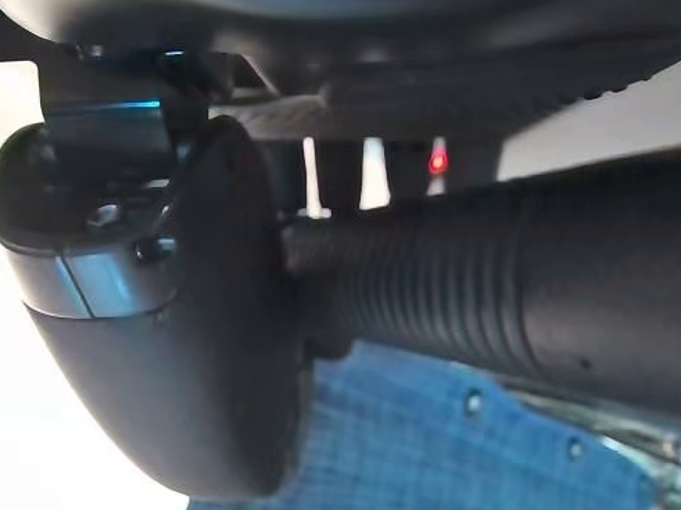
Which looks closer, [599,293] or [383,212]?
[599,293]

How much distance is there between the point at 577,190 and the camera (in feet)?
0.198

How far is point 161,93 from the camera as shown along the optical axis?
5.6 centimetres

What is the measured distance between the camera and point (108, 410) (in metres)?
0.067

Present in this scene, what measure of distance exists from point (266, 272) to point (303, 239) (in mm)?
15

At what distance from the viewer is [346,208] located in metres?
0.107

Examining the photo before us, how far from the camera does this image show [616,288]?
5.8 cm

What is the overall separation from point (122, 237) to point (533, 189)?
0.189 ft

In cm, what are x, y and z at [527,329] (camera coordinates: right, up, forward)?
(3.0, -1.2, 6.5)

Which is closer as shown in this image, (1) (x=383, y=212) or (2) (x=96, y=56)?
(2) (x=96, y=56)

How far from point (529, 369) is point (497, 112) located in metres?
0.043

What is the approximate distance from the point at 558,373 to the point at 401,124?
0.152 ft

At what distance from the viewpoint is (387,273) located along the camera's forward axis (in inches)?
3.12

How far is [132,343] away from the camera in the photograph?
0.202 feet

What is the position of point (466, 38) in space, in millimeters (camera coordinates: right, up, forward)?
(15, 26, 51)

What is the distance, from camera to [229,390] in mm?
77

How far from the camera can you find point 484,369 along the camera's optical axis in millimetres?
77

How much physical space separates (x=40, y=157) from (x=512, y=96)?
6.8 cm

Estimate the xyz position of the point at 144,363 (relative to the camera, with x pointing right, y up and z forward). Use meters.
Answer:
(-0.030, -0.017, 0.065)

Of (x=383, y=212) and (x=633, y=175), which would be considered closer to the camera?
(x=633, y=175)

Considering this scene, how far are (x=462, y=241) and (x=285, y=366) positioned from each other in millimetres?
50
